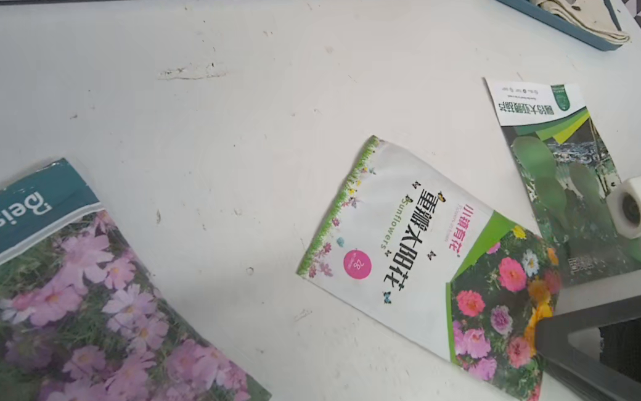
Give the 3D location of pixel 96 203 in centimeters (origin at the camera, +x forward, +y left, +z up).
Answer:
(18.6, 9.0, -0.1)

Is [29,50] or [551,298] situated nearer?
[29,50]

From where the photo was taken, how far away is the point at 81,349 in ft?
0.544

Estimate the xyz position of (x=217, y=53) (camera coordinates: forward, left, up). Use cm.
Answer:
(25.3, 5.8, 8.1)

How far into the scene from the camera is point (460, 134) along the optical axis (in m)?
0.302

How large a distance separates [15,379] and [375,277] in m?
0.152

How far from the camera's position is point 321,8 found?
0.995ft

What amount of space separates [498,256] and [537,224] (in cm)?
5.4

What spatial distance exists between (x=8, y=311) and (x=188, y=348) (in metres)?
0.060

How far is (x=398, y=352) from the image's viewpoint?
0.713 feet

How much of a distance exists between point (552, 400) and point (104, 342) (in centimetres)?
23.7

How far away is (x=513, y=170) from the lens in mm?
307

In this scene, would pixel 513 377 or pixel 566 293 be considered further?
pixel 566 293

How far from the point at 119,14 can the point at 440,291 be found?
9.08 inches

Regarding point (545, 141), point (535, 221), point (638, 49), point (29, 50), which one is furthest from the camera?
point (638, 49)

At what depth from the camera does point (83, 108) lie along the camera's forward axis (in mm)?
212

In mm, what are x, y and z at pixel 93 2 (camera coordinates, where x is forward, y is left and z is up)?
(238, 118, 100)

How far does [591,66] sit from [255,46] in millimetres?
385

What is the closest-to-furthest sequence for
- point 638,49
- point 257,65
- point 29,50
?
point 29,50 → point 257,65 → point 638,49

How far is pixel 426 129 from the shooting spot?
0.291 m

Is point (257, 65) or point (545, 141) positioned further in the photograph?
point (545, 141)

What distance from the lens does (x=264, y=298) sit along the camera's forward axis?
20.5 cm

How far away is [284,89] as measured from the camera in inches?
10.24
